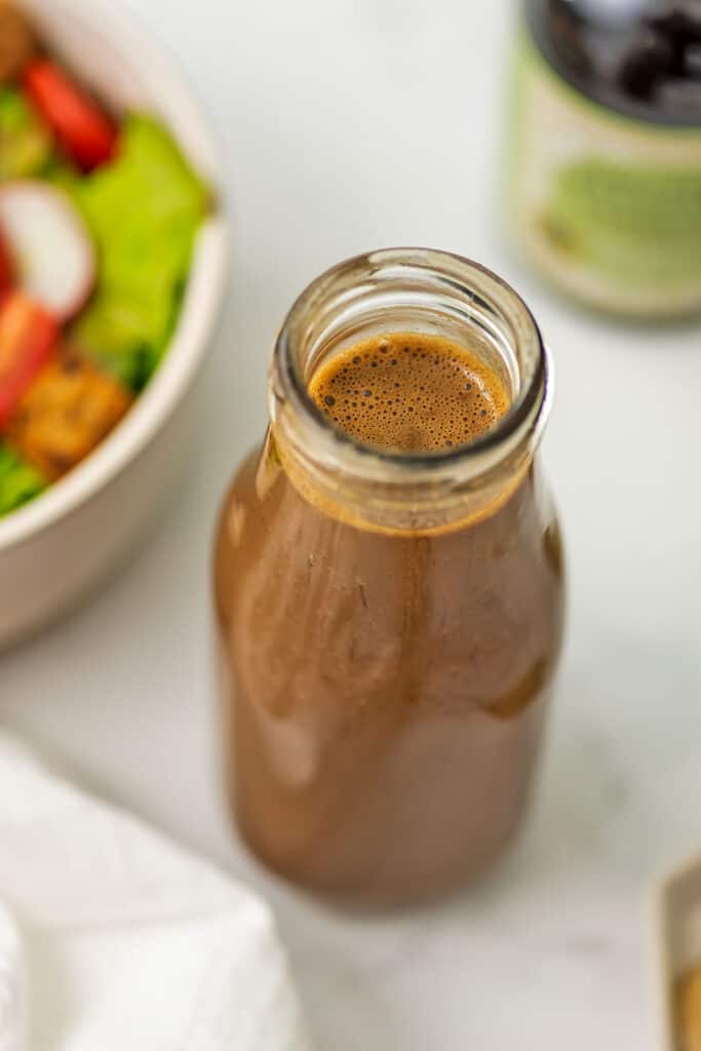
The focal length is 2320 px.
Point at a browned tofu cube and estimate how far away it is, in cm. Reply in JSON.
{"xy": [67, 413], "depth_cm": 46.5}
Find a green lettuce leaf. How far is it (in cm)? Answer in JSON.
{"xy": [138, 247], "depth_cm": 49.4}
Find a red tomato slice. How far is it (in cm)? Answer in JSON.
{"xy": [71, 115], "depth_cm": 50.4}
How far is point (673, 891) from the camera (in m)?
0.437
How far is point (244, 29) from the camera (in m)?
0.552
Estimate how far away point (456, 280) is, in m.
0.357
